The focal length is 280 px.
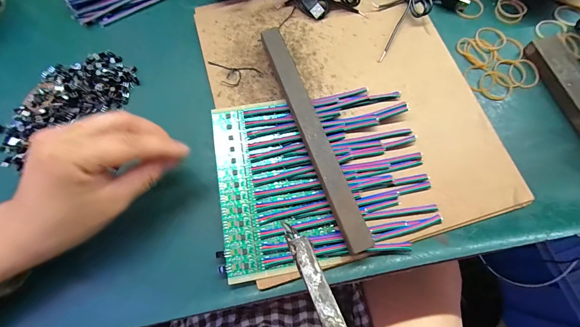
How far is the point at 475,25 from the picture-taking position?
31.1 cm

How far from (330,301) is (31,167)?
20.2 cm

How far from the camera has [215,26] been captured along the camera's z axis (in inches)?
12.58

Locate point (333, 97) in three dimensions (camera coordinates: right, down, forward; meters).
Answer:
(0.046, -0.068, 0.284)

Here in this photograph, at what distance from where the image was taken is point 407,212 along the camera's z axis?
24.8 cm

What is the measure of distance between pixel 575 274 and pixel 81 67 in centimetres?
101.4

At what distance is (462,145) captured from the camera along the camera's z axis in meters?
0.261

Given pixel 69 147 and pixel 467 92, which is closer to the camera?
pixel 69 147

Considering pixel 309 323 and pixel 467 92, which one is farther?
pixel 309 323

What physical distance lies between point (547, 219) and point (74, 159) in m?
0.377

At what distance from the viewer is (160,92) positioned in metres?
0.313

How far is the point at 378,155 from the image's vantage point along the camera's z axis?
0.264 m

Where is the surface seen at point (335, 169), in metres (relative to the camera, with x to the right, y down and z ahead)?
(0.041, 0.005, 0.240)

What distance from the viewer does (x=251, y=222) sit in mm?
248

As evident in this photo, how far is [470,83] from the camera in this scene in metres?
0.291

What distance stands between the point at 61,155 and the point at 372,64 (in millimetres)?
282

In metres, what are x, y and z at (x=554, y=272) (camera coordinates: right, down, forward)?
(0.614, 0.252, 0.625)

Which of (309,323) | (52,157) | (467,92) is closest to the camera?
(52,157)

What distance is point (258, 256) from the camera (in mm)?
240

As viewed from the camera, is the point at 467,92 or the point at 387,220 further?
the point at 467,92

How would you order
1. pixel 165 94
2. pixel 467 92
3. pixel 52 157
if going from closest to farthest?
1. pixel 52 157
2. pixel 467 92
3. pixel 165 94

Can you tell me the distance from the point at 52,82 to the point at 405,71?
1.240 feet

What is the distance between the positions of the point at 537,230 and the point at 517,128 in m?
0.100
